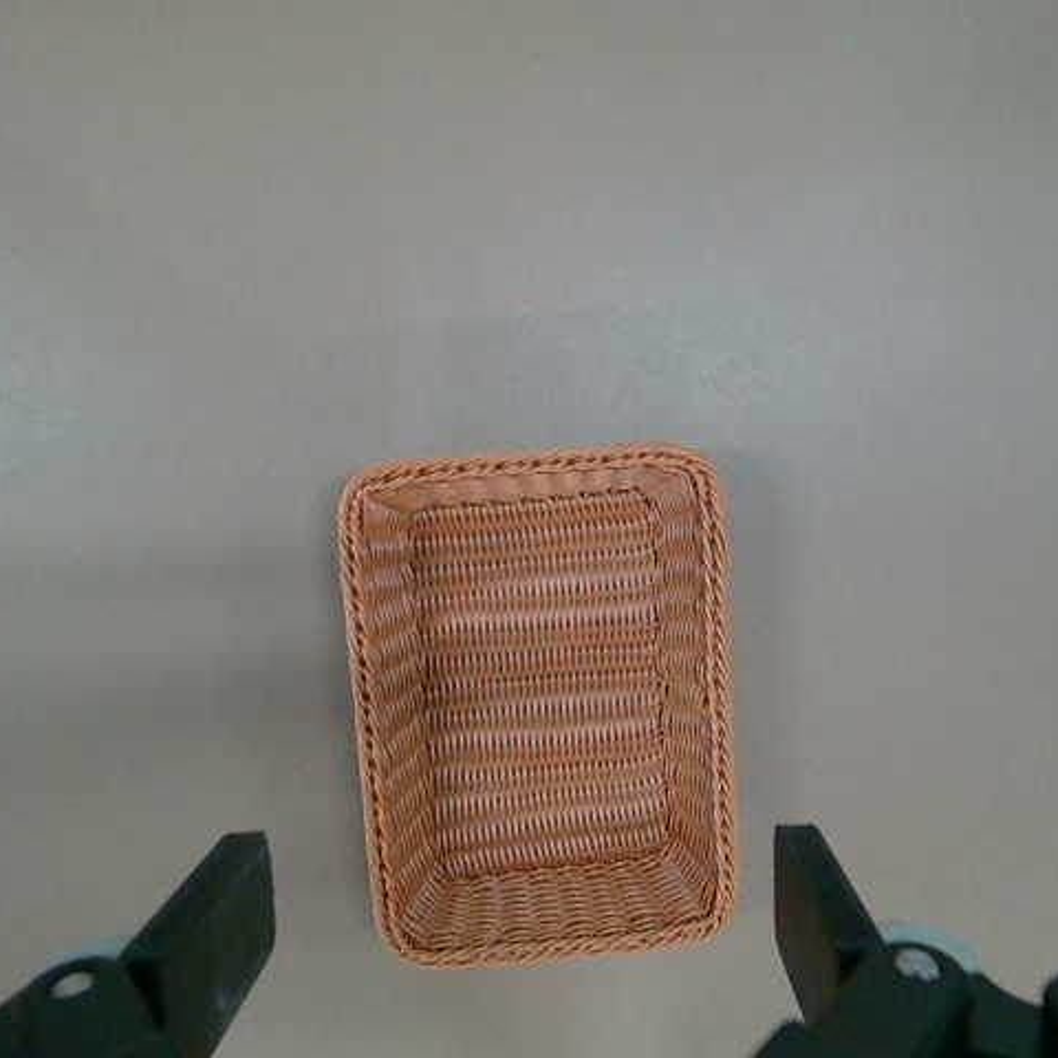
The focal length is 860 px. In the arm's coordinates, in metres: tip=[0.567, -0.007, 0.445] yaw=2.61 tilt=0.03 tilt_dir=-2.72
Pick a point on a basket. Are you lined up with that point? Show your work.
Basket: at (538, 594)
Going straight down, the gripper lands at: (549, 559)
Error right in the picture: about -0.008 m
Error up in the picture: about -0.024 m
Picture right, in the arm's axes = (cos(yaw), sin(yaw)) = (cos(2.61), sin(2.61)) = (-0.862, 0.507)
Picture up, in the arm's axes = (-sin(yaw), cos(yaw)) = (-0.507, -0.862)
Move = error right * picture right + error up * picture up = -0.008 * (-0.862, 0.507) + (-0.024) * (-0.507, -0.862) = (0.019, 0.017) m
New position = tip + move = (0.567, -0.007) + (0.019, 0.017) = (0.586, 0.010) m
Length of the move = sqrt(0.019^2 + 0.017^2) = 0.025 m
Lined up (within 0.02 m)? 0.025 >= 0.02, so no
